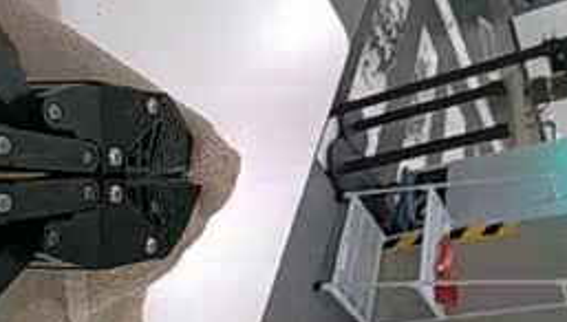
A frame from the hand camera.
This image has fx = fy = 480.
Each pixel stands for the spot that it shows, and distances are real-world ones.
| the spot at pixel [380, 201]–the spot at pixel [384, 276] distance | 1.6 feet |
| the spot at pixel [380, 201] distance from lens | 9.0 feet |
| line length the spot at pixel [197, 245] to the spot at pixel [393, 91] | 6.1 feet |
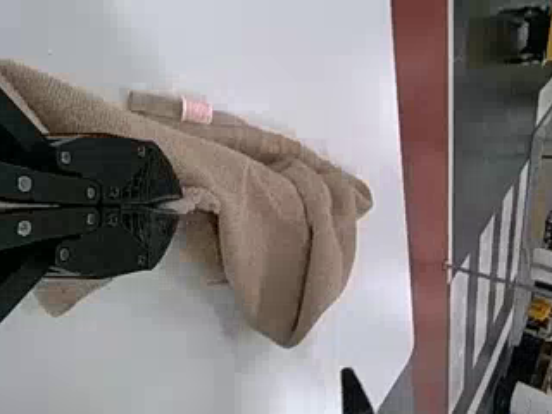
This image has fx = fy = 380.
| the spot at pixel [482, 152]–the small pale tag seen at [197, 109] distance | 13.3 feet |
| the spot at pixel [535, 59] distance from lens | 12.8 feet |
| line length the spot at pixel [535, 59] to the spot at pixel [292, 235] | 15.9 feet |
